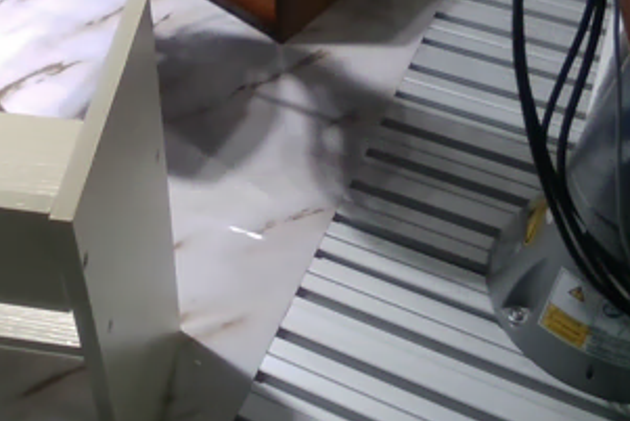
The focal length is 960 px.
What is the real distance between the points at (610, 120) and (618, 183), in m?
0.047
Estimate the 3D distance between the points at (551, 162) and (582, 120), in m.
0.044
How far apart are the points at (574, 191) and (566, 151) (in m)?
0.033
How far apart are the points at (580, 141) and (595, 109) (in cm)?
2.5
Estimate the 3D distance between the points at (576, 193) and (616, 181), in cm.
3.2
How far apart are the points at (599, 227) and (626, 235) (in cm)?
2.0
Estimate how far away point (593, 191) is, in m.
0.689
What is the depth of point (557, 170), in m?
0.726
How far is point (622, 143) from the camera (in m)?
0.681
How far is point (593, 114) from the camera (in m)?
0.705
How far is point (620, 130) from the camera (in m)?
0.685
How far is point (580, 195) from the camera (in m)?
0.699
